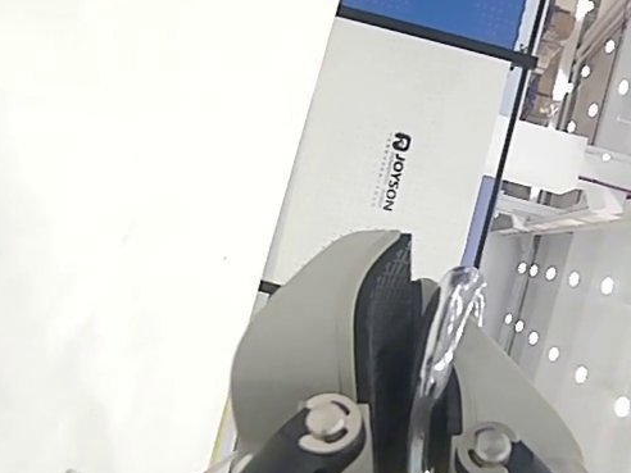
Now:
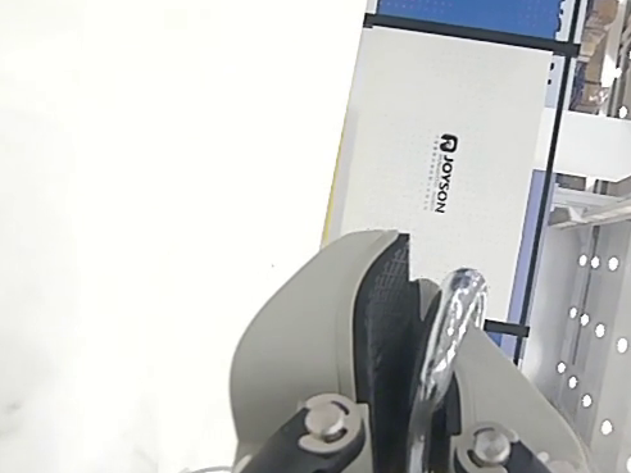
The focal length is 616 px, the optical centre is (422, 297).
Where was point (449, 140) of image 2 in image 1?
[403, 139]
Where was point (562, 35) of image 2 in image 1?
[520, 46]
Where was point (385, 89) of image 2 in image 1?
[343, 82]
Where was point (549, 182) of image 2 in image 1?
[497, 189]
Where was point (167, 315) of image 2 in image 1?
[119, 305]
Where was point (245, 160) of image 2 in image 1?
[210, 150]
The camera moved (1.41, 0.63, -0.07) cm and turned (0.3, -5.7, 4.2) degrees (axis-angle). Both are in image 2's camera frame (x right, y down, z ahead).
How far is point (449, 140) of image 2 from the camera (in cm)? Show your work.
Match in image 1: (403, 139)
Lens distortion: small
Without the rotation = (403, 139) rotated by (-0.3, 5.7, -4.2) degrees = (453, 142)
Parallax in x = 453 - 449 = 4 px, too small to triangulate
Estimated depth: about 315.2 cm
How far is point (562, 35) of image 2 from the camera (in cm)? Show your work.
Match in image 1: (520, 46)
Lens distortion: small
Without the rotation = (520, 46) rotated by (-0.3, 5.7, -4.2) degrees = (565, 36)
Parallax in x = 565 - 562 = 3 px, too small to triangulate
Estimated depth: about 303.9 cm
